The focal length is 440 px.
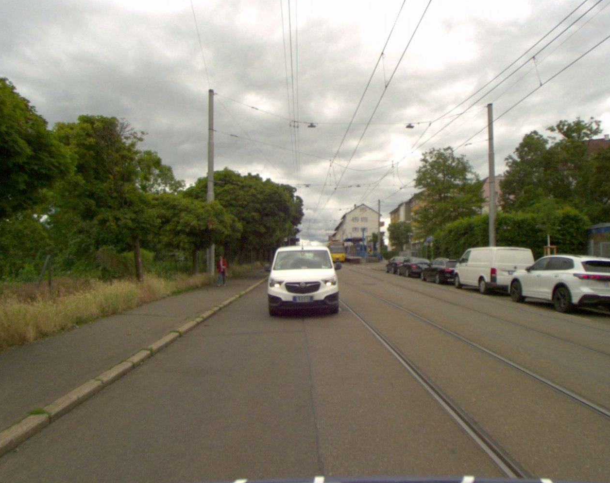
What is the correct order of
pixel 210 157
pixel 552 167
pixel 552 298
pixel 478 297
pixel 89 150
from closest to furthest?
pixel 552 298 < pixel 89 150 < pixel 478 297 < pixel 210 157 < pixel 552 167

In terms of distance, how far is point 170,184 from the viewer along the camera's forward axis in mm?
46365

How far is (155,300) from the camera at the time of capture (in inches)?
563

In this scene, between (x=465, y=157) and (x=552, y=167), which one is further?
(x=552, y=167)

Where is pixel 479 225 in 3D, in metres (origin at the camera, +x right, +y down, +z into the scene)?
(11.15, -0.96, 27.83)

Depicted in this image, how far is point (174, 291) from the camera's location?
1661 centimetres

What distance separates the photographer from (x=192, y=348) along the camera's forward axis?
328 inches

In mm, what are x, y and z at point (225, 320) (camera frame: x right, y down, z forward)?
(-2085, 2103, 11830)

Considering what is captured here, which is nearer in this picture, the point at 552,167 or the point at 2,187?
the point at 2,187

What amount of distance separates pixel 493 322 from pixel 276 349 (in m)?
5.69

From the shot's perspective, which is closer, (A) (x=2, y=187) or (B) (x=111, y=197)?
(A) (x=2, y=187)

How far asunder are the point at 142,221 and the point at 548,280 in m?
12.4

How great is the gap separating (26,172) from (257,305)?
30.9ft

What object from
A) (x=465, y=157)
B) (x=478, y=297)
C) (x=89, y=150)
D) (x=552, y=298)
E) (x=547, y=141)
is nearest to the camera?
(x=552, y=298)

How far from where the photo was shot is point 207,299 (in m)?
16.1

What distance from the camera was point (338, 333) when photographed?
372 inches

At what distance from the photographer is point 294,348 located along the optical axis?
26.0 ft

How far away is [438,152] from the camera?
4329 cm

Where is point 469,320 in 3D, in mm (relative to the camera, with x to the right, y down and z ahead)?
(4172, 1993, 10932)

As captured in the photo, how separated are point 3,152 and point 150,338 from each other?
4.53 m

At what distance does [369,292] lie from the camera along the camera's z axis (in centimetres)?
1952

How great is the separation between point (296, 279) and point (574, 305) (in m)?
7.38

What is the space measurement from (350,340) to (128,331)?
472 cm
